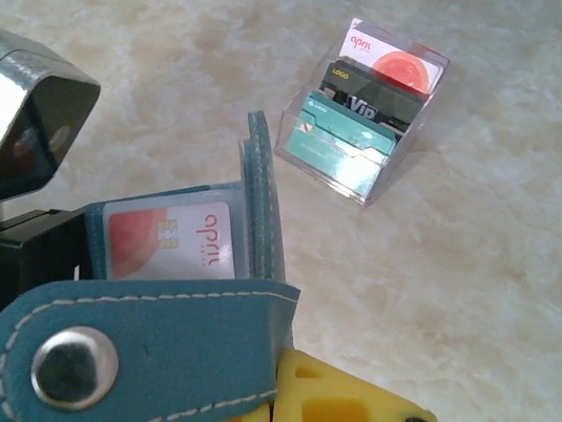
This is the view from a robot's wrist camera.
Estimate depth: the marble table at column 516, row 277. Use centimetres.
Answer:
approx. 34.1 centimetres
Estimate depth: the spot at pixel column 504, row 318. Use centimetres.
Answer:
approx. 32.7 centimetres
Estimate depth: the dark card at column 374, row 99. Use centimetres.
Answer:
approx. 36.1 centimetres
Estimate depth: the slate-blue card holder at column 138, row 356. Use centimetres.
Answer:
approx. 5.4 centimetres
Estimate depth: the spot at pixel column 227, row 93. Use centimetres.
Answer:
approx. 43.8 centimetres
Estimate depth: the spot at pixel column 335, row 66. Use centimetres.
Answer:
approx. 36.9 centimetres
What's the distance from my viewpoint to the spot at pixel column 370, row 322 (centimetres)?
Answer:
approx. 32.9 centimetres
